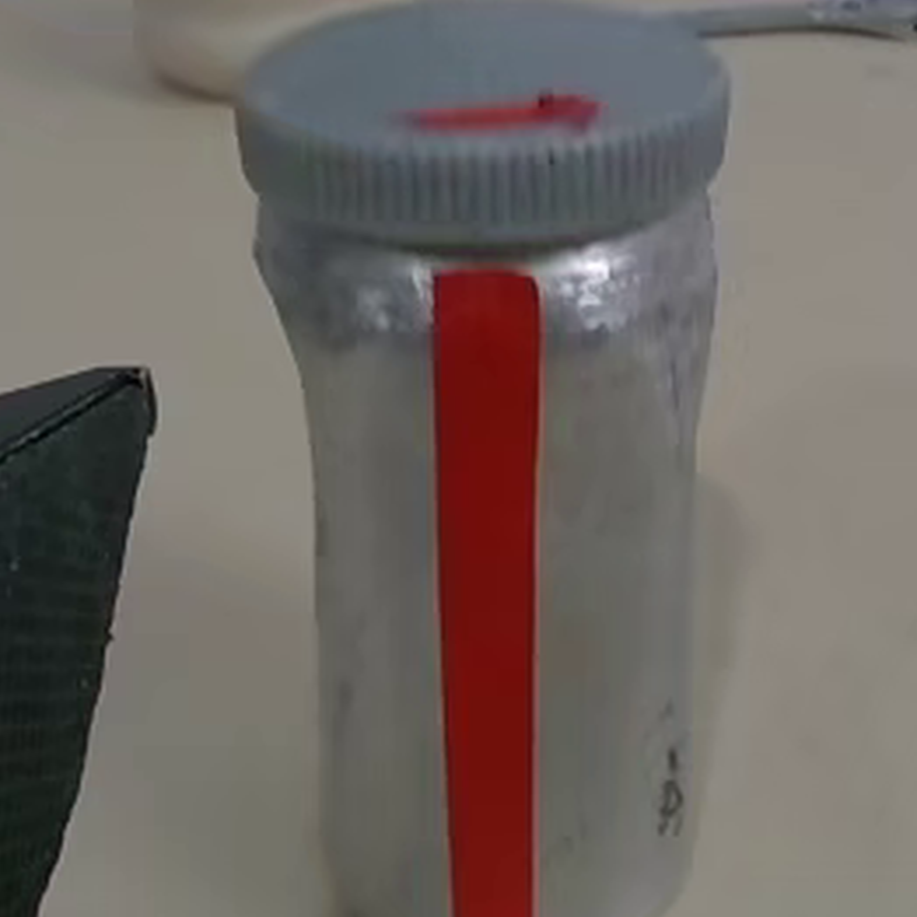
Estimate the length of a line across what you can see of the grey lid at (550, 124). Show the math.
Real size ≈ 4.7 cm
Edges: (239, 124), (726, 124)
Size in pixels = 726 − 239 = 487 px
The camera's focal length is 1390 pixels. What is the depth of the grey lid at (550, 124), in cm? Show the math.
Depth = focal length × real size ÷ size in pixels = 1390 × 4.7 ÷ 487 = 13.4 cm
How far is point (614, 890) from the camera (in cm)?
16.7
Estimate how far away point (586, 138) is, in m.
0.126
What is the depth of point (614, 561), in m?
0.144
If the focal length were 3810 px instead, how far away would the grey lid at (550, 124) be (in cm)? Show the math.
Depth = focal length × real size ÷ size in pixels = 3810 × 4.7 ÷ 487 = 36.8 cm
